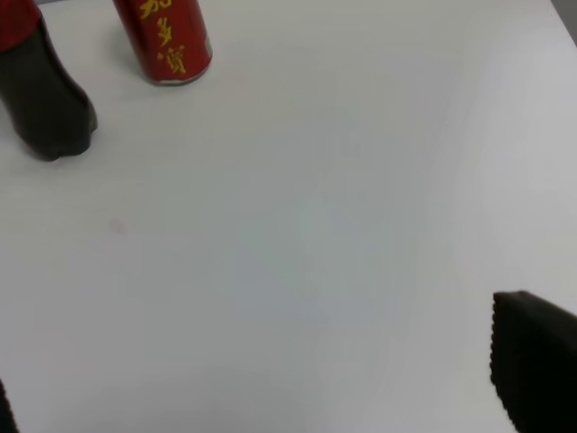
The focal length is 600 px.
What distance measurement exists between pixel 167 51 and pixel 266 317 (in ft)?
0.755

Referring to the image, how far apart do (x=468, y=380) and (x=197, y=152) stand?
0.846ft

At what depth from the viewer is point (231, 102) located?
0.499 meters

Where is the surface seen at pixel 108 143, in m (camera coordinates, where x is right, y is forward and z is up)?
(-0.141, 0.478, 0.057)

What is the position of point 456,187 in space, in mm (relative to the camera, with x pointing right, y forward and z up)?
(115, 413, 20)

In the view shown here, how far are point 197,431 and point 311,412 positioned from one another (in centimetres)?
6.2

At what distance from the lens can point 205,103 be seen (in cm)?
50.1

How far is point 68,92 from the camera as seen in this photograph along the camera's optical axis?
43.0 cm

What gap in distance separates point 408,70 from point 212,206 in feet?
0.662

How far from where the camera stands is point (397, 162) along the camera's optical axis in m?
0.435

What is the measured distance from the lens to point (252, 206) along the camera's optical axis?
425 mm

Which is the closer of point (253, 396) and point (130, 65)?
point (253, 396)

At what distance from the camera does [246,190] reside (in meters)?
0.436

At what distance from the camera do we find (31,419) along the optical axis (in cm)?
34.0

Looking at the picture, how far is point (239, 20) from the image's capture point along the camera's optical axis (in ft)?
1.873

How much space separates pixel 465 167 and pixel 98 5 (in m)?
0.390

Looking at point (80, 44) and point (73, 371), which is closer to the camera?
point (73, 371)

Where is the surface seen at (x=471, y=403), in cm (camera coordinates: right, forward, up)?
(9.6, 31.7, -9.8)

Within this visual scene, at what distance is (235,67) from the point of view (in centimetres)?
52.5

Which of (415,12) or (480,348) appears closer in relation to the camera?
(480,348)

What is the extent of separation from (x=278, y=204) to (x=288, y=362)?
0.121m
